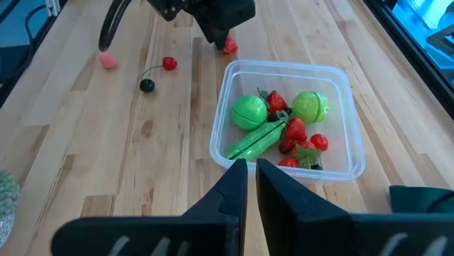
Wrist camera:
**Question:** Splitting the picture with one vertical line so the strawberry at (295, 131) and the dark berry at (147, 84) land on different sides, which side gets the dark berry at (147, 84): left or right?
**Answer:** left

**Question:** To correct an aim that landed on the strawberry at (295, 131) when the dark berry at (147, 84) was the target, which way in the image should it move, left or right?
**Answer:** left

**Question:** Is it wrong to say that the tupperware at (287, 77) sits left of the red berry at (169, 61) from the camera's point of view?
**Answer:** yes

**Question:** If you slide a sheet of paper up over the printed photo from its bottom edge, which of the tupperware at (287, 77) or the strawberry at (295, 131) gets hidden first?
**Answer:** the strawberry

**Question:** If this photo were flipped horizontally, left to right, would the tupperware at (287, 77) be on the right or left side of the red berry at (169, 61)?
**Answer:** left

